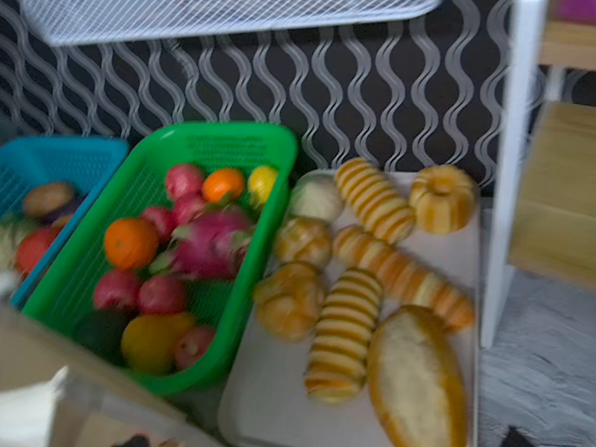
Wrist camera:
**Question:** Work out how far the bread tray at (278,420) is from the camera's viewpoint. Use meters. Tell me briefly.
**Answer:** Relative to the camera, the bread tray at (278,420) sits at a depth of 0.456 m.

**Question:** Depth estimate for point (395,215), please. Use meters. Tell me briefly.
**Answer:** Point (395,215) sits 0.539 m from the camera.

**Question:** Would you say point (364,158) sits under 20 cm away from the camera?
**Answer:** no

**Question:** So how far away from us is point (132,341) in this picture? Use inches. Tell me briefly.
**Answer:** The depth of point (132,341) is 19.2 in.

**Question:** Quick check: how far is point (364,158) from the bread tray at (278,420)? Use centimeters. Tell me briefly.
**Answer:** As the crow flies, point (364,158) to the bread tray at (278,420) is 34.6 cm.

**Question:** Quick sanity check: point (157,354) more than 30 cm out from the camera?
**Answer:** yes

